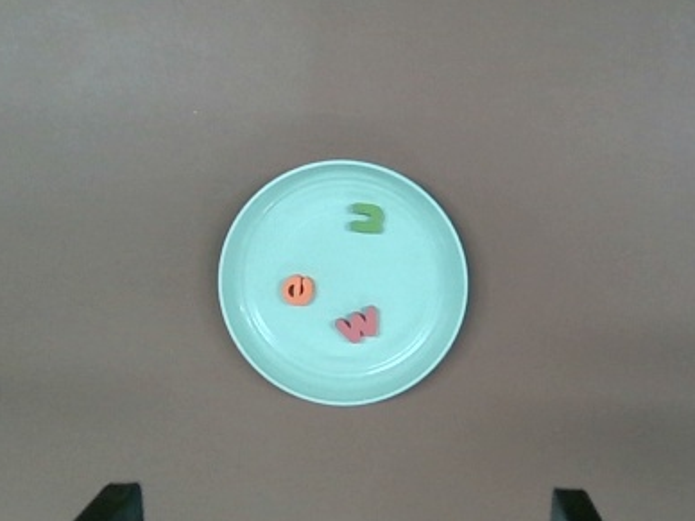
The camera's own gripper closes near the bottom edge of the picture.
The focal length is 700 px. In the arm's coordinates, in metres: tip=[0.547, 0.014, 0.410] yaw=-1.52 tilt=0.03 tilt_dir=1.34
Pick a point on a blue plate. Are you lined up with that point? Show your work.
Blue plate: pixel (348, 226)
Going straight down, the gripper lands at: (394, 270)
Gap right in the image ≈ -0.036 m
Gap up in the image ≈ 0.037 m
Image right, in the arm's axes = (cos(yaw), sin(yaw)) = (cos(-1.52), sin(-1.52)) = (0.051, -0.999)
Image up, in the arm's axes = (-sin(yaw), cos(yaw)) = (0.999, 0.051)
Move = gap right * image right + gap up * image up = -0.036 * (0.051, -0.999) + 0.037 * (0.999, 0.051) = (0.035, 0.038) m
New position = tip + move = (0.547, 0.014) + (0.035, 0.038) = (0.582, 0.052) m
Distance to move = sqrt(0.035^2 + 0.038^2) = 0.052 m
Lined up (within 0.02 m)? 0.052 >= 0.02, so no
